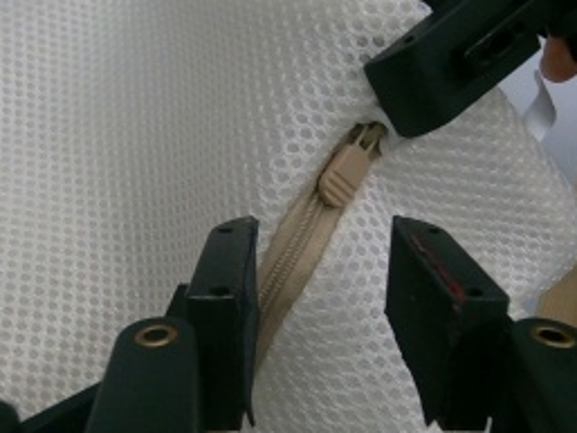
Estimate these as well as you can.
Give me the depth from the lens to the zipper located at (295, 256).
13.1 cm

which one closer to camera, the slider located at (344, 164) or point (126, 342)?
point (126, 342)

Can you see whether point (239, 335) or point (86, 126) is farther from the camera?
point (86, 126)

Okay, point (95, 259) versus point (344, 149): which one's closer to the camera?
point (344, 149)

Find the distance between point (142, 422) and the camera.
5.4 cm

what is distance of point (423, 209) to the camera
14.7 cm

